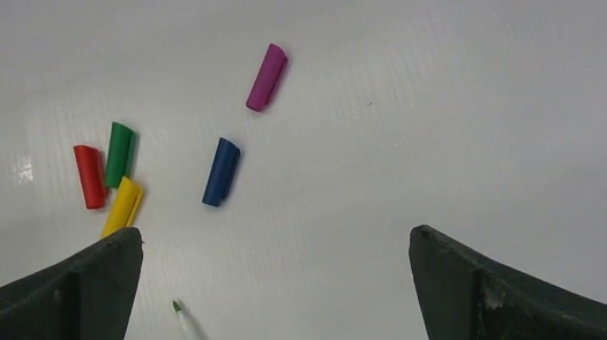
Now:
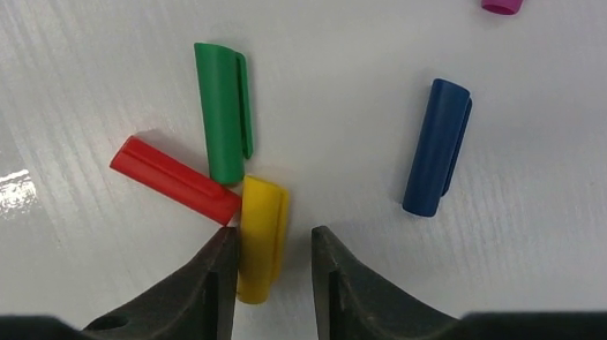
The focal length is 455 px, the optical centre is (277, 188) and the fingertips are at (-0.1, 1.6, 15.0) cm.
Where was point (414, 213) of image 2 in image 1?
[206, 204]
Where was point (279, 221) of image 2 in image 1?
[137, 204]
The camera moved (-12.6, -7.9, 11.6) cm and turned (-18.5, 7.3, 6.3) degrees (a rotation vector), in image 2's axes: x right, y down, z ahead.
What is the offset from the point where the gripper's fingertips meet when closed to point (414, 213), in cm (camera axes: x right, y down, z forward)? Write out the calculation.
Match in image 1: (206, 204)
Lens distortion: small
Without the rotation = (206, 204) rotated by (18.5, -7.3, -6.3) degrees = (134, 64)
Shift in x = 134 - 414 = -280 px
Pixels from centre = 134 - 277 = -143 px
Depth = (focal length * move right - pixels from centre * move ahead) / shift = (455 * (-12.6) - (-143) * 11.6) / (-280) = (-5733 - (-1658.8)) / (-280) = -4074.2 / (-280) = 14.6 cm
Right of the camera = (x - centre x) * depth / focal length = (414 - 277) * 14.6 / 455 = 4.4 cm
Down from the camera = (y - centre y) * depth / focal length = (213 - 188) * 14.6 / 455 = 0.8 cm
Offset = (right, down, depth) - fingertips = (4.4, 0.8, 14.6) - (-0.1, 1.6, 15.0) = (4.5, -0.8, -0.4) cm
If I closed now, would that point be between the fingertips? maybe
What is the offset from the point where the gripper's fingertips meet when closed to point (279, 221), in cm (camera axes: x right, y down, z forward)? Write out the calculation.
Match in image 1: (137, 204)
Lens distortion: small
Without the rotation = (137, 204) rotated by (18.5, -7.3, -6.3) degrees = (58, 71)
Shift in x = 58 - 279 = -221 px
Pixels from centre = 58 - 277 = -219 px
Depth = (focal length * move right - pixels from centre * move ahead) / shift = (455 * (-12.6) - (-219) * 11.6) / (-221) = (-5733 - (-2540.4)) / (-221) = -3192.6 / (-221) = 14.4 cm
Right of the camera = (x - centre x) * depth / focal length = (279 - 277) * 14.4 / 455 = 0.1 cm
Down from the camera = (y - centre y) * depth / focal length = (221 - 188) * 14.4 / 455 = 1.0 cm
Offset = (right, down, depth) - fingertips = (0.1, 1.0, 14.4) - (-0.1, 1.6, 15.0) = (0.2, -0.6, -0.6) cm
If I closed now, would that point be between the fingertips? yes
